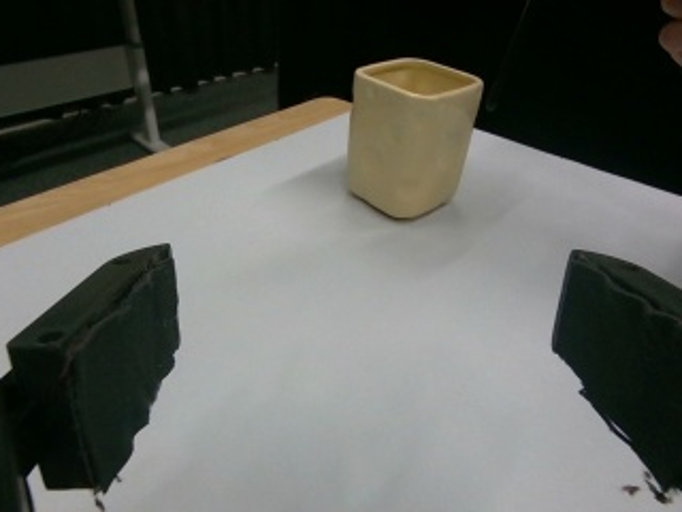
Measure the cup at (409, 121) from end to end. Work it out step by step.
Real size ~ 13.9 cm
Edges: (389, 214), (423, 59)
Size in pixels = sqrt((423 - 389)**2 + (214 - 59)**2) = 159 px
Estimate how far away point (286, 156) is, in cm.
49.2
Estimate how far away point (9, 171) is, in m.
1.669
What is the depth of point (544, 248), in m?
0.384
